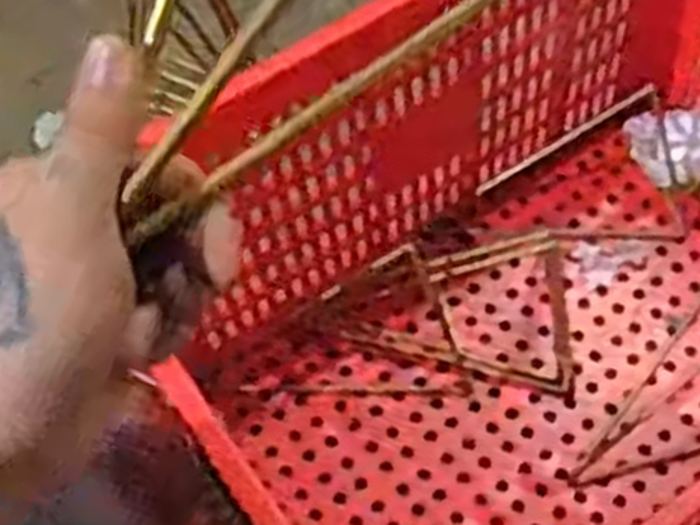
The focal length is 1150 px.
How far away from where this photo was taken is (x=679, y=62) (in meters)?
1.097

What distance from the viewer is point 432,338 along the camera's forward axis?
3.399 ft

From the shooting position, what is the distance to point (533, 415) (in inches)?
39.12

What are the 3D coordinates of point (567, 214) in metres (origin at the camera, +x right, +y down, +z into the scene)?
(0.209, -0.046, 1.092)

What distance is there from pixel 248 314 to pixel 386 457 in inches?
6.89

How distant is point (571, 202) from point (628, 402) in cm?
21.1

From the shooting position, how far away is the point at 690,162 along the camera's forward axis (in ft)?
3.400

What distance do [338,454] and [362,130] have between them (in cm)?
28.2

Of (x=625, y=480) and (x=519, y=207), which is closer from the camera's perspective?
(x=625, y=480)

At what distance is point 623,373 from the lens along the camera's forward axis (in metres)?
1.007

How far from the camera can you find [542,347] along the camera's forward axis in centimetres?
102.0

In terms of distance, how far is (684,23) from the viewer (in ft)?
3.487

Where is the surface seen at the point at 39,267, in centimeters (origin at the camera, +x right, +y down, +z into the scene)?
(-8.4, 0.2, 32.3)

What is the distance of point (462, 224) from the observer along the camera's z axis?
109.7 centimetres

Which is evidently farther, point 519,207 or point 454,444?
point 519,207

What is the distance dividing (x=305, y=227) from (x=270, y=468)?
0.208 m

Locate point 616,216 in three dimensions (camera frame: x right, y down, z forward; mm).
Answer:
(255, -45, 1085)

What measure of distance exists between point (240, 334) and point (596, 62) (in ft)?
1.345

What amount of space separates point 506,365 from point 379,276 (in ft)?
0.478

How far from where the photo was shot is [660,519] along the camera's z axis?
916 millimetres
